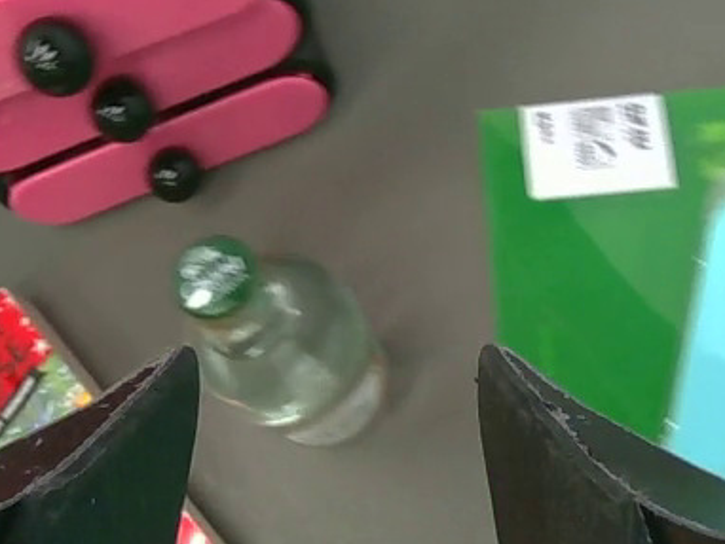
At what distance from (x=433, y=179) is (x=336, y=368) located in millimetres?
165

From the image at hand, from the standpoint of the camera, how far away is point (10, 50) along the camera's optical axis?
28.8 cm

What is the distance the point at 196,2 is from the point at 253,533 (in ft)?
0.793

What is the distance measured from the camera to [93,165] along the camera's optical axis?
38.3cm

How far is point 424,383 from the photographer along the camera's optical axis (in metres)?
0.367

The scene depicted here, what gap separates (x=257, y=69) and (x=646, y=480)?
1.041ft

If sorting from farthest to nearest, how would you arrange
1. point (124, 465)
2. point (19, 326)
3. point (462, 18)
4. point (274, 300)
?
point (462, 18)
point (19, 326)
point (274, 300)
point (124, 465)

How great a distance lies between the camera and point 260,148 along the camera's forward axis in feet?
1.411

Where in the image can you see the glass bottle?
(283,351)

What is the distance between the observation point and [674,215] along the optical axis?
1.212 feet

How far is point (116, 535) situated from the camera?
96mm

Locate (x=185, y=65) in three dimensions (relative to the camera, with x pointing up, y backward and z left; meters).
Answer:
(0.096, -0.343, 0.083)

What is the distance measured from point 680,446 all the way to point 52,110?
325mm

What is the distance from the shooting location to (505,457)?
126 mm

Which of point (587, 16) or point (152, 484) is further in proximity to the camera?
point (587, 16)

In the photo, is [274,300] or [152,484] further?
[274,300]

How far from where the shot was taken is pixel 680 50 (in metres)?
0.404

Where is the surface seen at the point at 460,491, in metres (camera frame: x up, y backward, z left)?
(-0.102, -0.347, -0.045)
